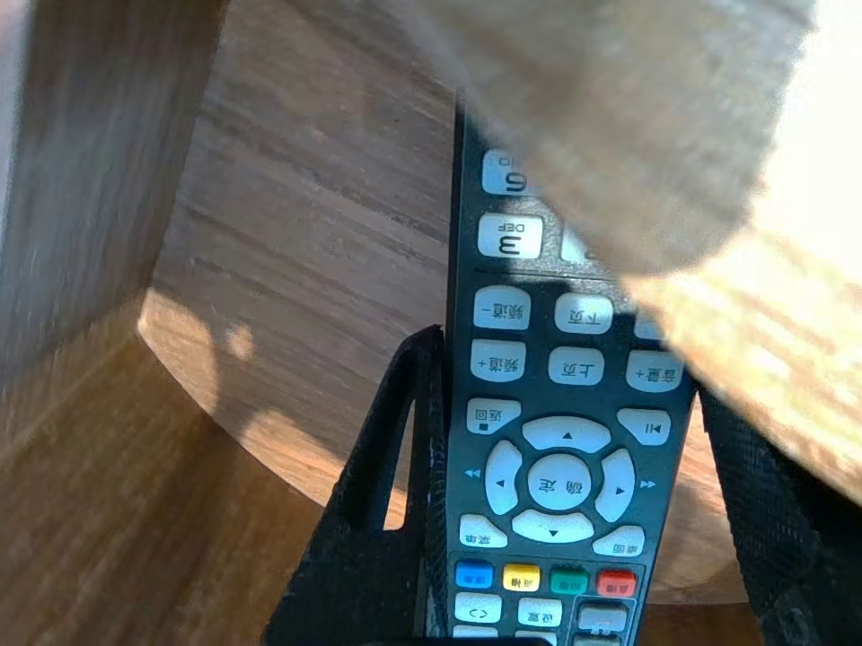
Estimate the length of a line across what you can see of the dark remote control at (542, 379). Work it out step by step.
Physical size ≈ 4.3 cm
Endpoints: (450, 379), (691, 381)
Size in pixels = sqrt((691 - 450)^2 + (381 - 379)^2) = 241 px
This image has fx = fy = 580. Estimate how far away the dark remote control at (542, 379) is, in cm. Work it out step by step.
Distance = focal length * physical size / size in pixels = 580 * 4.3 / 241 = 10.3 cm
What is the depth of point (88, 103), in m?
0.10
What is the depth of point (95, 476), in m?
0.16
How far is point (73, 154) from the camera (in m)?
0.10
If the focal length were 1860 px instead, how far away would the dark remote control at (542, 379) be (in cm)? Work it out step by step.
Distance = focal length * physical size / size in pixels = 1860 * 4.3 / 241 = 33.2 cm
